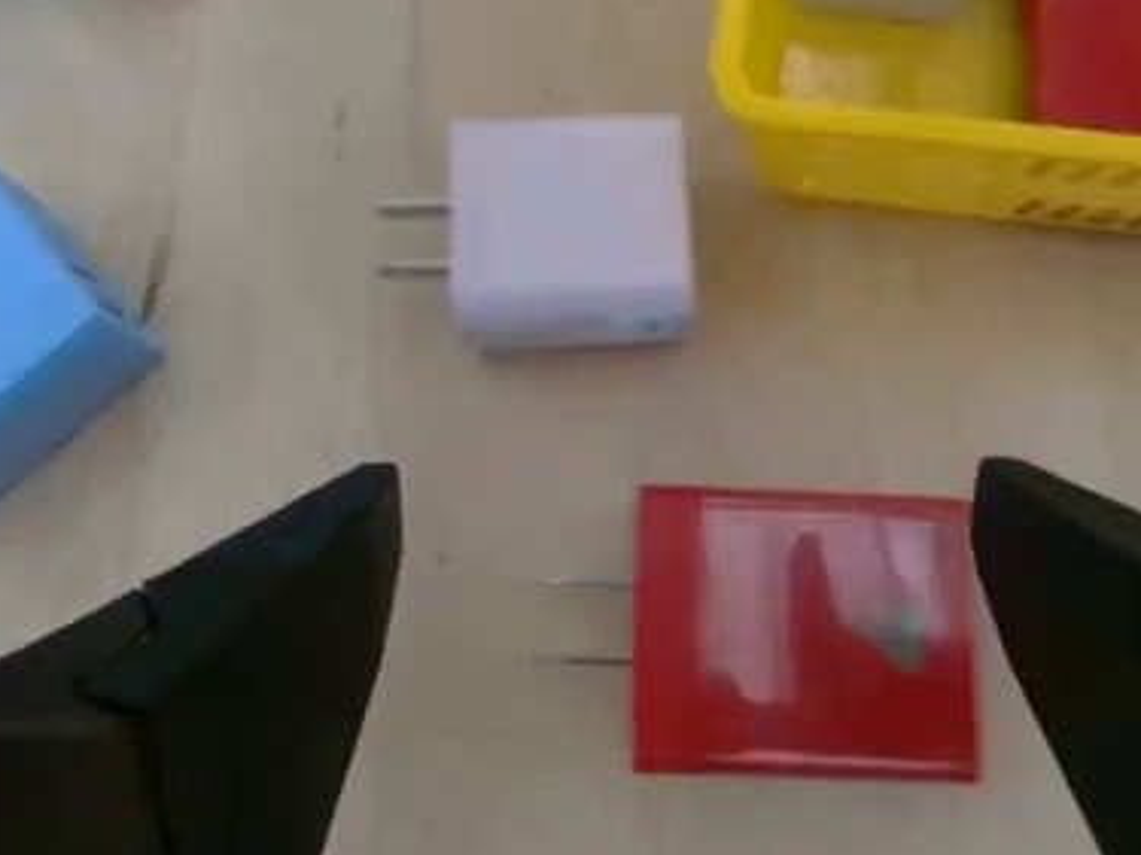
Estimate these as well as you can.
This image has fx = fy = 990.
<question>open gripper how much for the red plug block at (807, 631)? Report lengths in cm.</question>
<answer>Probably around 5.3 cm.</answer>
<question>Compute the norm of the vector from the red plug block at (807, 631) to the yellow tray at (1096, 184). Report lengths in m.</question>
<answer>About 0.090 m.</answer>
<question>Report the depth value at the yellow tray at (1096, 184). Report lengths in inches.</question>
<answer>It's 6.6 in away.</answer>
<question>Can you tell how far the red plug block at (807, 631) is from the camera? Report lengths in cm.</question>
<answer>Somewhere near 15.7 cm.</answer>
